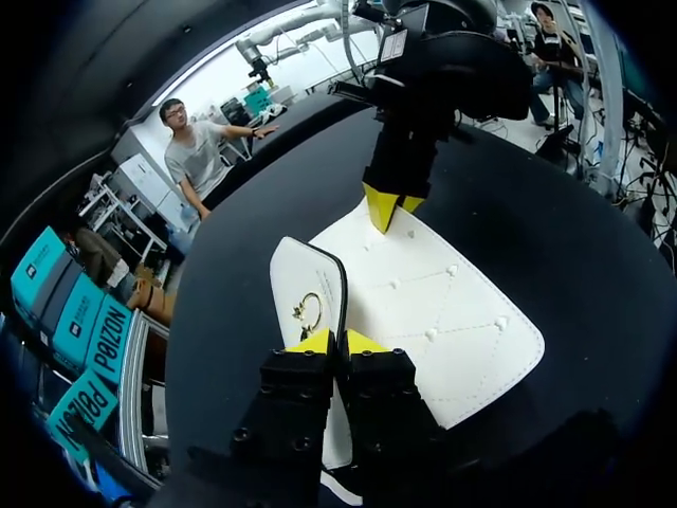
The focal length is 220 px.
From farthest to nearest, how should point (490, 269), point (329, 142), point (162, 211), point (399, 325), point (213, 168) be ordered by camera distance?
point (162, 211)
point (213, 168)
point (329, 142)
point (490, 269)
point (399, 325)

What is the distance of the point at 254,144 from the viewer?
1.120 m

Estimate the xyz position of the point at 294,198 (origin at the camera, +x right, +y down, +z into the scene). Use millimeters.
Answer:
(-80, -99, 401)

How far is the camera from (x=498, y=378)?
72 millimetres

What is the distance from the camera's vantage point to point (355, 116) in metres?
0.578

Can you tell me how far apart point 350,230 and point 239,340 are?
19.1 cm

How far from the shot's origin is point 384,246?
0.572 feet

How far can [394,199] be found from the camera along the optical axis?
0.551 ft

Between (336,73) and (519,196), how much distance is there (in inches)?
196.46

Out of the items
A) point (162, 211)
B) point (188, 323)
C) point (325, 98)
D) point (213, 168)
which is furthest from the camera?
point (162, 211)

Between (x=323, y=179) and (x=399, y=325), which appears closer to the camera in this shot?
(x=399, y=325)

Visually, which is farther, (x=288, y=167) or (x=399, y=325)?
(x=288, y=167)

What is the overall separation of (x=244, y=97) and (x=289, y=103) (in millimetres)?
952

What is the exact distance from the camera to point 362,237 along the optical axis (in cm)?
19.5

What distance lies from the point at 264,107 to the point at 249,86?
24.64 inches

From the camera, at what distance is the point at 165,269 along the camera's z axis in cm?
284.5

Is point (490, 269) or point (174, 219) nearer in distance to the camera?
point (490, 269)

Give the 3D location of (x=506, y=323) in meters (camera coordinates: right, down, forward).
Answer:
(0.085, 0.036, 0.086)

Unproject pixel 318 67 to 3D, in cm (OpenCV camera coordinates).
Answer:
(-39.0, -375.6, 340.6)

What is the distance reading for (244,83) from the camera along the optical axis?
3.314 metres

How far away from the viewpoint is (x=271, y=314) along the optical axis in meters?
0.247

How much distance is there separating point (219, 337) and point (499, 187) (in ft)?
1.336

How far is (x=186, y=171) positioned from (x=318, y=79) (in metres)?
3.870
